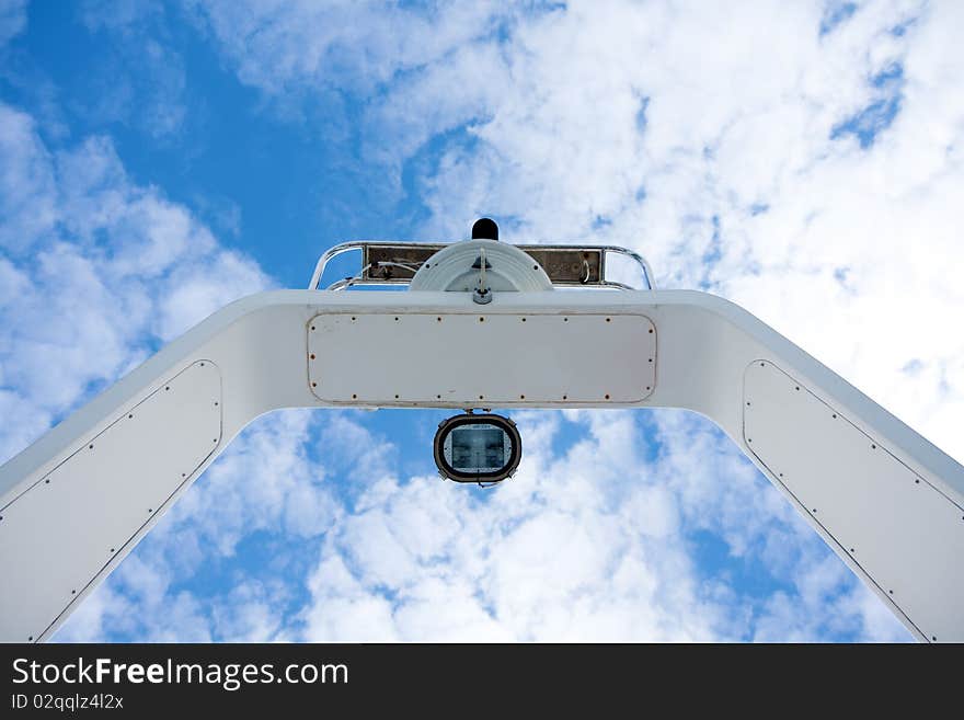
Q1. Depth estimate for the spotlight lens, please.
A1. 3.69 m

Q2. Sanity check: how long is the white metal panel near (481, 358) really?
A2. 1.47 m

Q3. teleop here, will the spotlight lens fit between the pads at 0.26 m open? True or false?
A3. false

